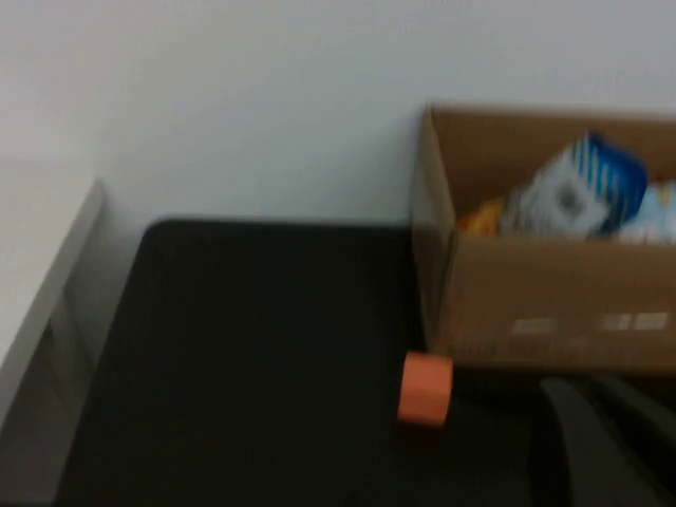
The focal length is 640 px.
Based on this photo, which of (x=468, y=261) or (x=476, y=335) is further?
(x=476, y=335)

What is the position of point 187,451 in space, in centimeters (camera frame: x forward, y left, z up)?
(46.1, 10.5, -13.6)

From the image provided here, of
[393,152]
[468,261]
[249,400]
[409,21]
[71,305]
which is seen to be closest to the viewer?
[468,261]

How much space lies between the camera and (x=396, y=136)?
62.6 cm

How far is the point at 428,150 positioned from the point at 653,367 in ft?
0.86

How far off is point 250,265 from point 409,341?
17.7 cm

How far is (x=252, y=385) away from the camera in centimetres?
51.0

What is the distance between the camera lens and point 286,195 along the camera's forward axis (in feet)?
2.20

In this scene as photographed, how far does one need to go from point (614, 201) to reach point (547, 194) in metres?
0.05

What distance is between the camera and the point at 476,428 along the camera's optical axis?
0.48m

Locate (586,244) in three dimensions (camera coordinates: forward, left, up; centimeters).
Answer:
(43.6, -17.2, 1.2)

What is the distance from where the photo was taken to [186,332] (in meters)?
0.55

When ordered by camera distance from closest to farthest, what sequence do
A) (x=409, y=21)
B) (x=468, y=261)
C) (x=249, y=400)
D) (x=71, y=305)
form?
(x=468, y=261), (x=249, y=400), (x=409, y=21), (x=71, y=305)

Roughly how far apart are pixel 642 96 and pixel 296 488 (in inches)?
18.57

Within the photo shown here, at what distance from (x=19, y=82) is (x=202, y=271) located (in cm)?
23.9

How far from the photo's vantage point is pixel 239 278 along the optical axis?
2.002 ft

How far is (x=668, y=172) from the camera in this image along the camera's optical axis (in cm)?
64.5

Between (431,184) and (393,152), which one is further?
(393,152)

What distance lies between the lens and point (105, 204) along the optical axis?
674 millimetres

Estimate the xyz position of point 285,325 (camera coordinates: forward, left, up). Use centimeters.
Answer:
(56.3, 4.3, -5.7)

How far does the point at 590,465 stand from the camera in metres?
0.08

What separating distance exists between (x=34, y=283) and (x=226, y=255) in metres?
0.18

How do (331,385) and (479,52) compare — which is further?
(479,52)
